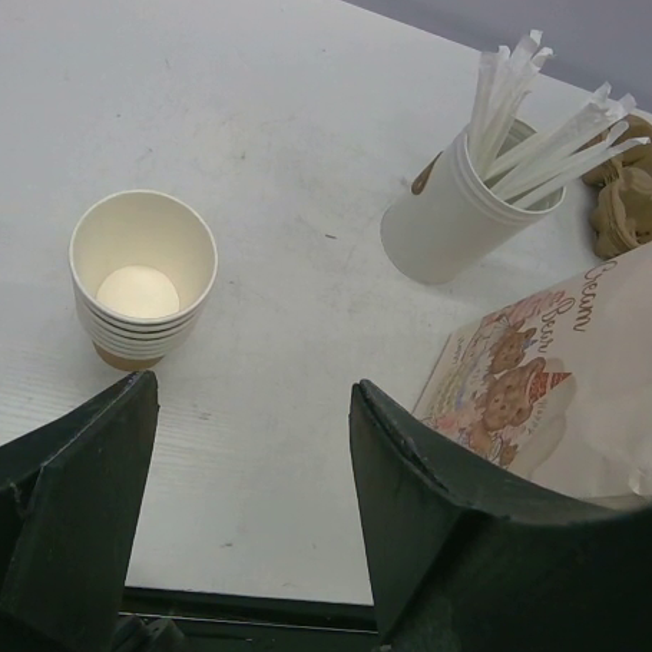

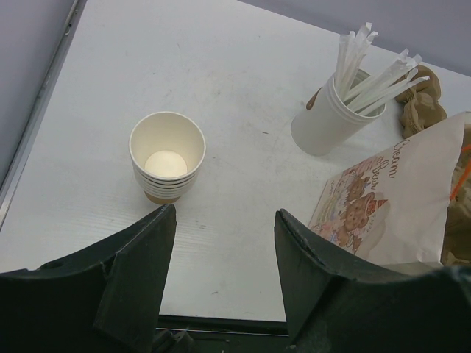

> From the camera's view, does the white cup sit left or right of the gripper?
Right.
